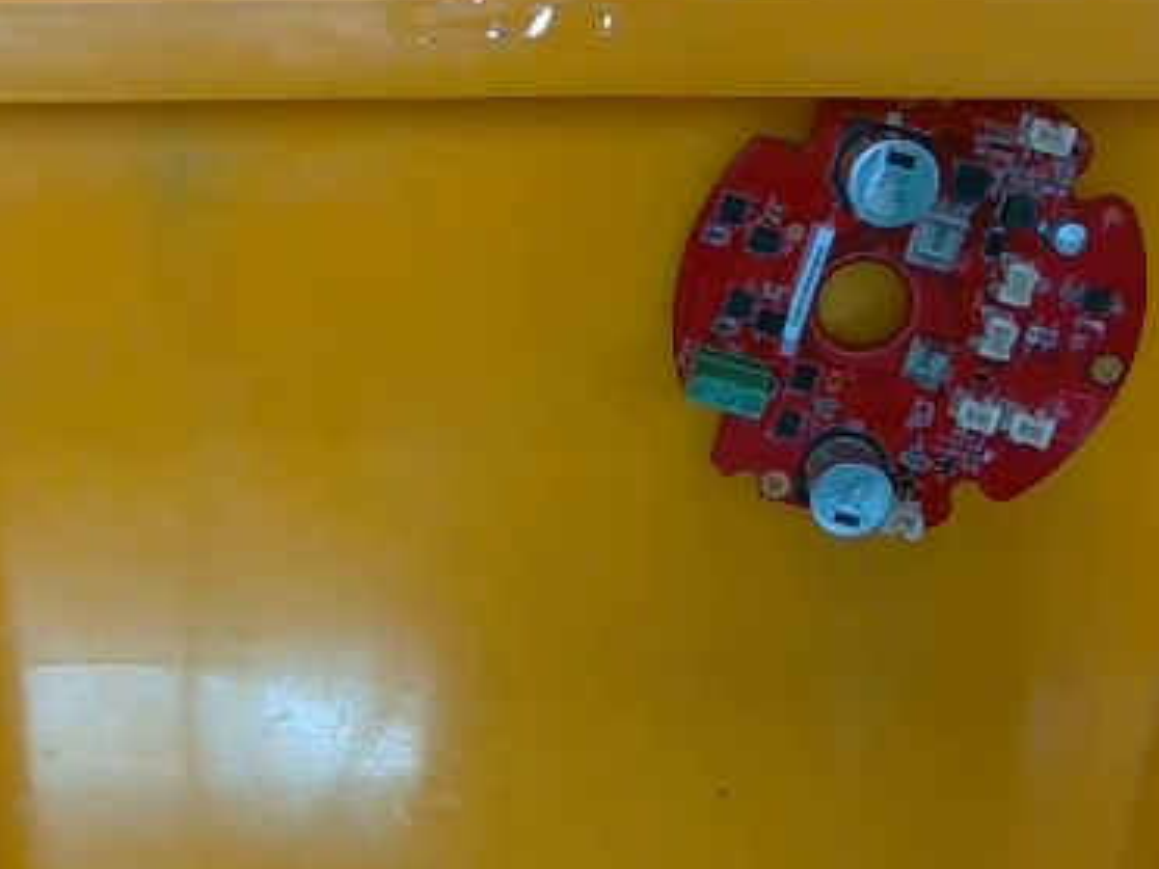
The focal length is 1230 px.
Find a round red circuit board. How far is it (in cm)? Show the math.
Pixel: (1017, 325)
Opposite edges: (674, 319), (1141, 319)
Size in pixels = 1141 - 674 = 467 px
Actual size ~ 9.2 cm
Depth = focal length * actual size / size in pixels = 1230 * 9.2 / 467 = 24.2 cm
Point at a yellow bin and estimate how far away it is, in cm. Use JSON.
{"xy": [263, 63], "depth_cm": 17.0}
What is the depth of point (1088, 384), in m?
0.244
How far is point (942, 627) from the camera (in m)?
0.283
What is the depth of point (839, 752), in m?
0.296
